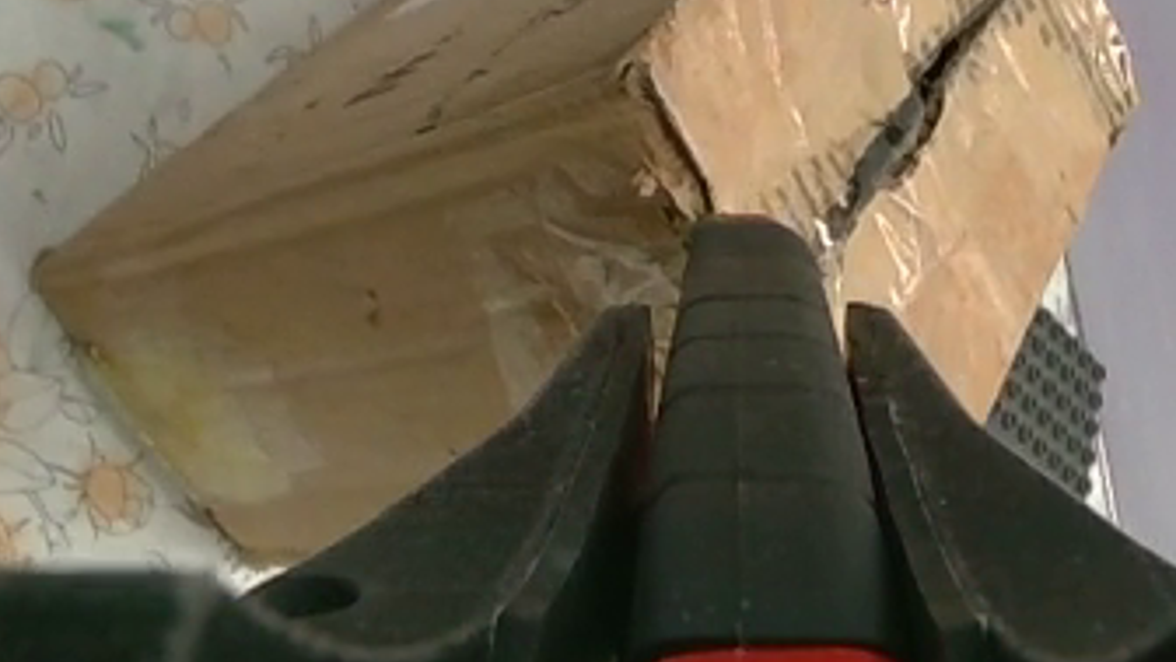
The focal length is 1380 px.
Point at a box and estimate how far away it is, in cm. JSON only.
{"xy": [876, 61], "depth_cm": 26.9}
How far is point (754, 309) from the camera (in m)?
0.13
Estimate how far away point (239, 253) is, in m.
0.29
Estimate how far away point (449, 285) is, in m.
0.26
